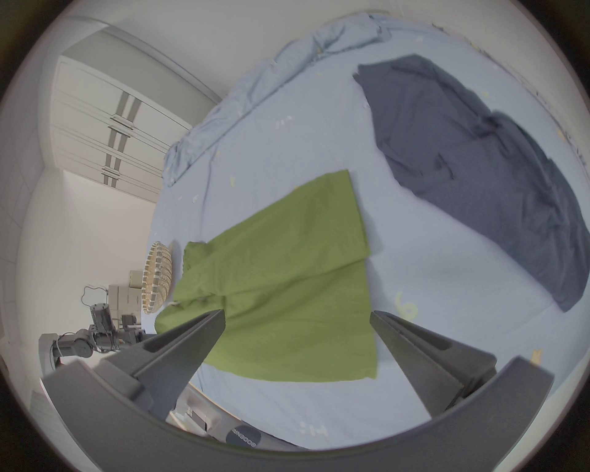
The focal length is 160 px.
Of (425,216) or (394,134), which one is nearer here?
(425,216)

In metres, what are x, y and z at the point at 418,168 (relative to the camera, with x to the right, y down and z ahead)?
(0.160, -0.087, 0.163)

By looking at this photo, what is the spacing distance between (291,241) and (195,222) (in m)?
0.40

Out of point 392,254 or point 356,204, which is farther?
point 356,204

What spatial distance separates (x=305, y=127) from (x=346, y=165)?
0.510 feet

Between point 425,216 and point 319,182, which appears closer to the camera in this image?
point 425,216

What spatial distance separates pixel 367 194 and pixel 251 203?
227 millimetres

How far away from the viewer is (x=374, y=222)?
0.19m

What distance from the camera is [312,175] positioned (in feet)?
0.86

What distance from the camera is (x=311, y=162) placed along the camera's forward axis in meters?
0.27

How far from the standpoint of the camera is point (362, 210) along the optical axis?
202 millimetres

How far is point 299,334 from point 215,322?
14.3 cm

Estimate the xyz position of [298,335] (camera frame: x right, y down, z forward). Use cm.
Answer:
(0.5, 12.9, 18.7)

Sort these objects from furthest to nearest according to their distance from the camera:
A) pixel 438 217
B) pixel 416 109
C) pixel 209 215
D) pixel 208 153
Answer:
pixel 208 153, pixel 209 215, pixel 416 109, pixel 438 217

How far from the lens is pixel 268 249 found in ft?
0.72

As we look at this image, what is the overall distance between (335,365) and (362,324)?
5.9cm

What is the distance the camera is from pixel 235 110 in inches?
19.85

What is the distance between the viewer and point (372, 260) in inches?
7.12

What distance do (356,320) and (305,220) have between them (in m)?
0.14

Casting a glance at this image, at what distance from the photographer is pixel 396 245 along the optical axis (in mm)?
170

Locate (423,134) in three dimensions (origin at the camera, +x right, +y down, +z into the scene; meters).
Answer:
(0.188, -0.147, 0.166)

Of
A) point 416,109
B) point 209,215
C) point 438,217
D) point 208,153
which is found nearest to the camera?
point 438,217

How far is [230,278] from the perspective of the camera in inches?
9.13
